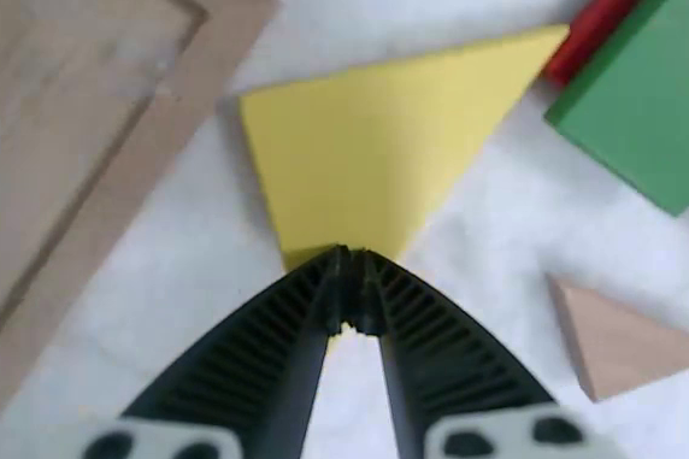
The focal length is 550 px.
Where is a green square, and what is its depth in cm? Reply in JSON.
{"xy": [663, 90], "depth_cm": 12.0}
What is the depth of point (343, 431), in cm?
15.8
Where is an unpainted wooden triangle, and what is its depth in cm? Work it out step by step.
Location: (620, 343)
Edges: (601, 400), (639, 313)
Size in the image = √((639 - 601)² + (400 - 313)²) = 95 px
Real size ≈ 2.6 cm
Depth = focal length × real size / size in the image = 550 × 2.6 / 95 = 15.1 cm
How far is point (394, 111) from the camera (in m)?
0.124
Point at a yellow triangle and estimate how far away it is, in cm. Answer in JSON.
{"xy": [380, 151], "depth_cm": 12.7}
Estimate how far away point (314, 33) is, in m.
0.127
